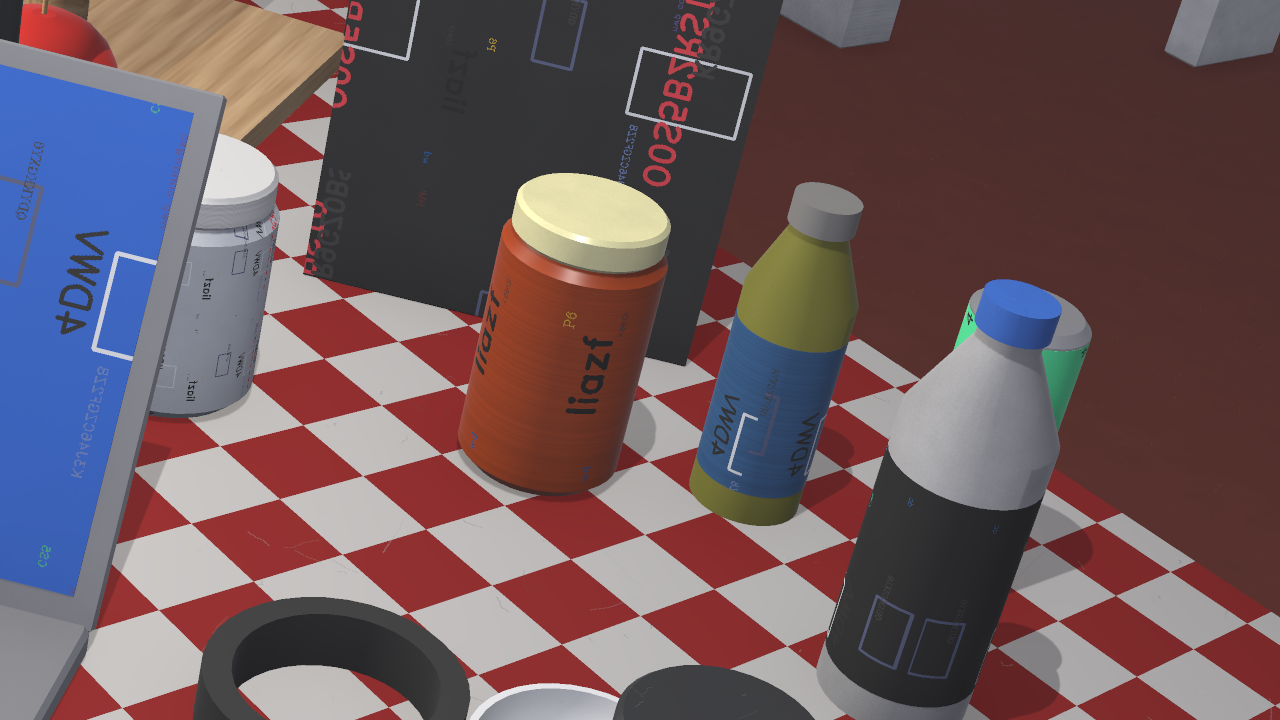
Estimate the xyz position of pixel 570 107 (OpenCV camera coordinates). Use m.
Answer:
(-0.033, -0.118, 1.113)

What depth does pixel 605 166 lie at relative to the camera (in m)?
1.13

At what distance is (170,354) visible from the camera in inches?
39.50

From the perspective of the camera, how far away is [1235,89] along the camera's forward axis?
375.8cm

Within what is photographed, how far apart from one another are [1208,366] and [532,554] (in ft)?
6.48

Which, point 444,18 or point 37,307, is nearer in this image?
point 37,307

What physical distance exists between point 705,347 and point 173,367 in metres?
0.30

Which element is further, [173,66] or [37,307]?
[173,66]

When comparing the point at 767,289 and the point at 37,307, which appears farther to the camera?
the point at 767,289

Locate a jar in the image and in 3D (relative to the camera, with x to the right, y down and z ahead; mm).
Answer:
(564, 334), at (-32, -11, 994)

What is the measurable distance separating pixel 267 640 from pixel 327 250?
1.055ft

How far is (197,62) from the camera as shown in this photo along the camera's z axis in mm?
1323

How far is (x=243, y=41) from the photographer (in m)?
1.36

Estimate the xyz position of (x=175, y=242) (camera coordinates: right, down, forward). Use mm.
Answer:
(-169, -43, 865)

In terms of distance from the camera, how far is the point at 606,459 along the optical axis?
1039 mm

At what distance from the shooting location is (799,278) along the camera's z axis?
100.5cm

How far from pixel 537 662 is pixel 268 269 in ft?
0.71

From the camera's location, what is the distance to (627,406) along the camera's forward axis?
1034mm
